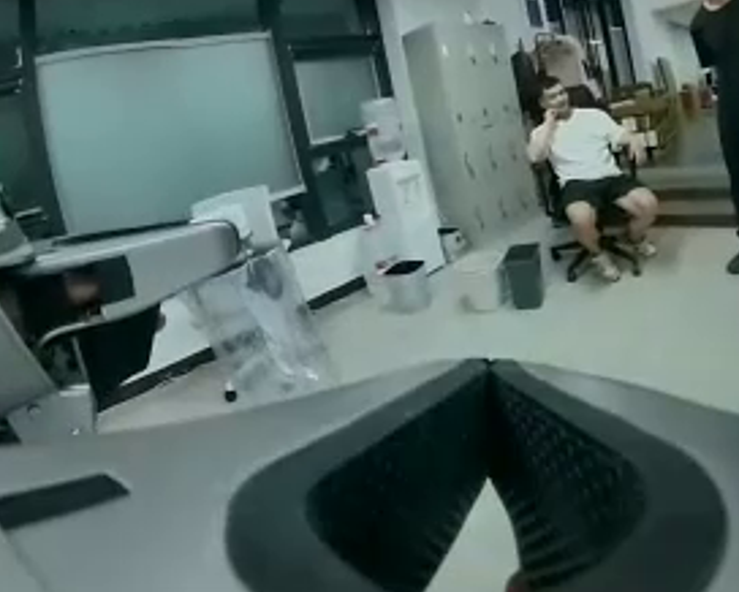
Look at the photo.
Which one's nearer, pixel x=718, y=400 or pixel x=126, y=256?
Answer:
pixel x=126, y=256
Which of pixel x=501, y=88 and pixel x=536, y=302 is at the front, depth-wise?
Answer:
pixel x=536, y=302
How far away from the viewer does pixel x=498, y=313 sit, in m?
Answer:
2.19
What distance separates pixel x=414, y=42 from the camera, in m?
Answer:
2.80
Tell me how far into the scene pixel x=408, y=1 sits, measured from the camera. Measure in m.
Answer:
2.89
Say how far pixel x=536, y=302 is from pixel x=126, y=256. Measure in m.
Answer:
2.15
